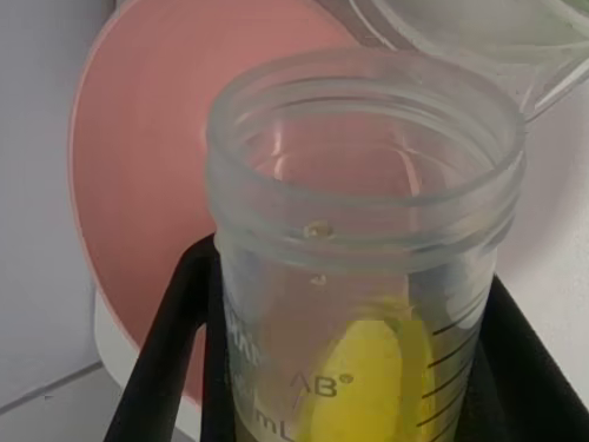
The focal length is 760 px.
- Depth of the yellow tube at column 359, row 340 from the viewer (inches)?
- 3.4 inches
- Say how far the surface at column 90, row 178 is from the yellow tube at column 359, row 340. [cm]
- 21.9 centimetres
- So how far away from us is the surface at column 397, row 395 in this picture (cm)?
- 9.0 centimetres
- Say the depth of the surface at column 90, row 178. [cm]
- 28.6 centimetres
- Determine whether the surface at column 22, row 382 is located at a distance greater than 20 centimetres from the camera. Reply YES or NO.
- YES
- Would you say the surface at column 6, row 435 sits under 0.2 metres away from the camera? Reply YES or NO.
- NO
